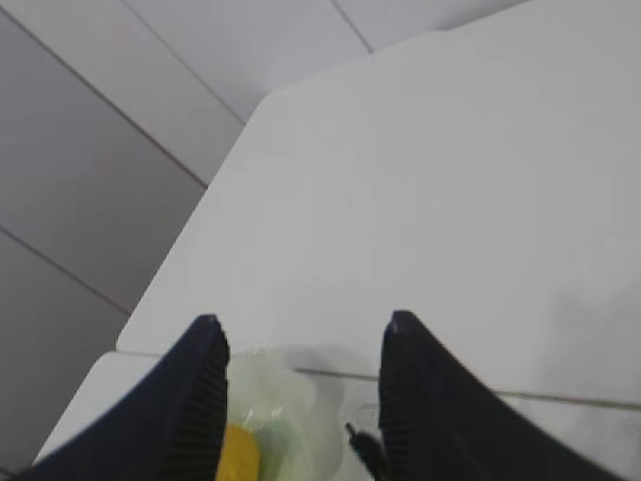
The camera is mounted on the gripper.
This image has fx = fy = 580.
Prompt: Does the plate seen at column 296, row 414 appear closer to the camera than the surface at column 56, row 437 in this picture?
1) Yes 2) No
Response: 1

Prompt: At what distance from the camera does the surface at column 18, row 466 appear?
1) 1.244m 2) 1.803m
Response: 1

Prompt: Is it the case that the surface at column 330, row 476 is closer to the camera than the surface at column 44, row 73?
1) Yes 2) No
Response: 1

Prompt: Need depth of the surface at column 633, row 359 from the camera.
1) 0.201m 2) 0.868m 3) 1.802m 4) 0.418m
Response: 4

